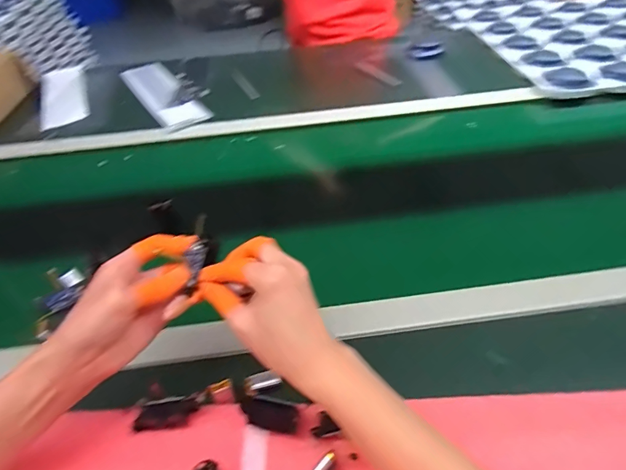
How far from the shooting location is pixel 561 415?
363 millimetres

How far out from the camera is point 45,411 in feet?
1.014

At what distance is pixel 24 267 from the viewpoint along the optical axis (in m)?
0.565

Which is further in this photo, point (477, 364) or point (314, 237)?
point (314, 237)

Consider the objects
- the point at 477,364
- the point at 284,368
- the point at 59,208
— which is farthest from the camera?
the point at 59,208

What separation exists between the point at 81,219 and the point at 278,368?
0.535m

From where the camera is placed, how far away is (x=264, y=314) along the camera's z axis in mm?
296

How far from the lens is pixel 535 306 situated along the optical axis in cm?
45.6

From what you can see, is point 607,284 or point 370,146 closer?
point 607,284

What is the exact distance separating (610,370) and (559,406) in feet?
0.292

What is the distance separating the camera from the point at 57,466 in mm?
351

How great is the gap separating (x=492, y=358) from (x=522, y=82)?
64.8 centimetres

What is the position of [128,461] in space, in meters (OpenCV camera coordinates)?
(-0.153, 0.187, 0.352)

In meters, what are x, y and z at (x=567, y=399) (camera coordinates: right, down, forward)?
(0.221, 0.143, 0.370)

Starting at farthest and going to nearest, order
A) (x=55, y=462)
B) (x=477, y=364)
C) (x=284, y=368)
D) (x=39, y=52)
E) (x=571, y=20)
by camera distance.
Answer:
(x=39, y=52)
(x=571, y=20)
(x=477, y=364)
(x=55, y=462)
(x=284, y=368)

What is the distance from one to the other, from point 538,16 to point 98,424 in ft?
3.979

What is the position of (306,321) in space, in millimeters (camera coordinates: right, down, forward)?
(-4, 59, 290)

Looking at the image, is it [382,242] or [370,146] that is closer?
[382,242]

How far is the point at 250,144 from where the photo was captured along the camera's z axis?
75.0 centimetres

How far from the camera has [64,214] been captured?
0.669 meters

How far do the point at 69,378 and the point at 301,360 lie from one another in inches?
6.82

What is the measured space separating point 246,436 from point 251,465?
2.2 cm

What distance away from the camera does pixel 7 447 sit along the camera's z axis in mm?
301
